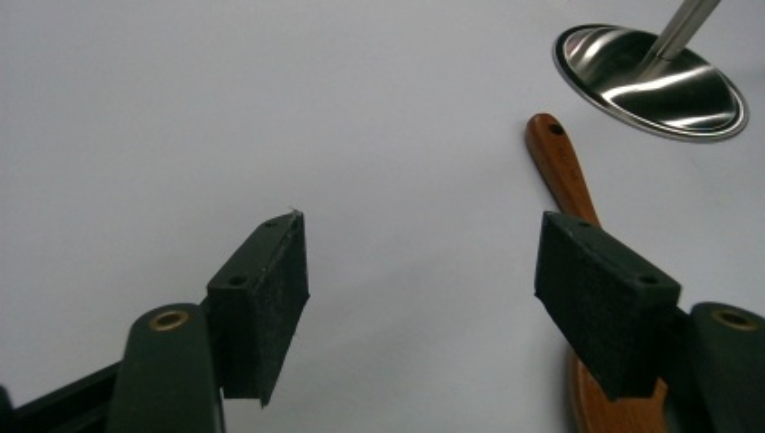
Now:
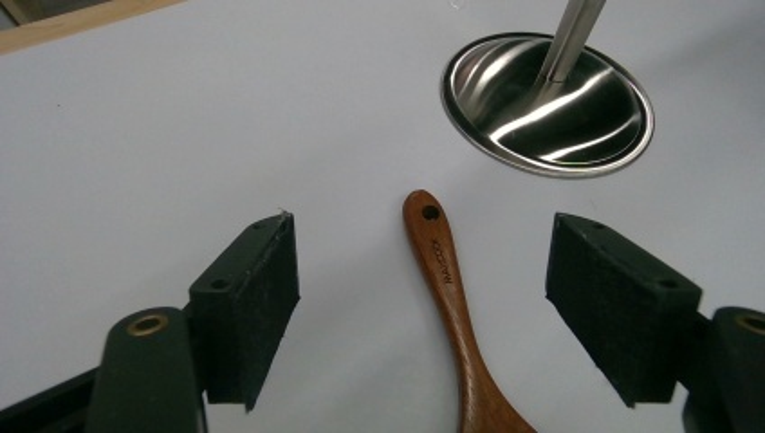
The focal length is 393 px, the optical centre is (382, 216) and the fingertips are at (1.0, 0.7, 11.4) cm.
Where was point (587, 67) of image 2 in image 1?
[690, 59]
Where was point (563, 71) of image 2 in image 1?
[672, 52]
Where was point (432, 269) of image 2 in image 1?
[559, 169]
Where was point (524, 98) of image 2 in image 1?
[635, 67]
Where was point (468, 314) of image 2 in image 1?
[592, 207]
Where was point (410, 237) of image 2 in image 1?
[534, 146]
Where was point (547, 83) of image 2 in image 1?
[656, 60]
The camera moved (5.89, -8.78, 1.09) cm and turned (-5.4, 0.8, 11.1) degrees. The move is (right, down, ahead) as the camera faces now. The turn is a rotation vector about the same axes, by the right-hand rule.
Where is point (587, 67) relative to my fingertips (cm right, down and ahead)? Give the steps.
Same point in image 1: (690, 59)
Lens distortion: small
With the camera's turn undone = (690, 59) rotated by (5.4, -0.8, -11.1) degrees = (656, -43)
Disparity in y = -43 - 67 = -110 px
Pixels from centre = -43 - 216 = -259 px
Depth = (focal length · move down - pixels from centre · move ahead) / disparity = (393 · (-8.78) - (-259) · 1.09) / (-110) = (-3450.54 - (-282.31)) / (-110) = -3168.23 / (-110) = 28.8 cm
Right of the camera ≈ 15.1 cm
Down from the camera ≈ -11.1 cm
Offset = (right, down, depth) - fingertips = (15.1, -11.1, 28.8) - (1.0, 0.7, 11.4) = (14.1, -11.8, 17.4) cm
If I closed now, would that point be between the fingertips? no
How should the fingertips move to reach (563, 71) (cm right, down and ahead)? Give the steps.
Same point in image 1: (672, 52)
Lens distortion: small
With the camera's turn undone = (672, 52) rotated by (5.4, -0.8, -11.1) degrees = (636, -47)
Disparity in y = -47 - 71 = -118 px
Pixels from centre = -47 - 216 = -263 px
Depth = (focal length · move down - pixels from centre · move ahead) / disparity = (393 · (-8.78) - (-263) · 1.09) / (-118) = (-3450.54 - (-286.67)) / (-118) = -3163.87 / (-118) = 26.8 cm
Right of the camera ≈ 12.5 cm
Down from the camera ≈ -10.0 cm
Offset = (right, down, depth) - fingertips = (12.5, -10.0, 26.8) - (1.0, 0.7, 11.4) = (11.5, -10.7, 15.4) cm
If I closed now, would that point be between the fingertips? no
